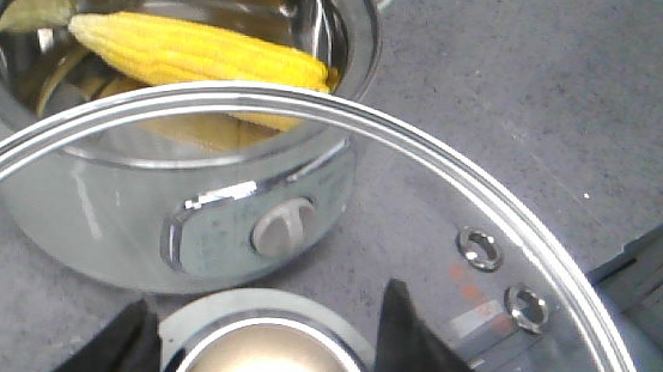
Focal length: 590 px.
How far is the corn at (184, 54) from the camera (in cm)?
41.1
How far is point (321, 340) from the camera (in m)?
0.111
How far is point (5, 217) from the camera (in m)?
0.404
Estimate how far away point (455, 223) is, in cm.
44.0
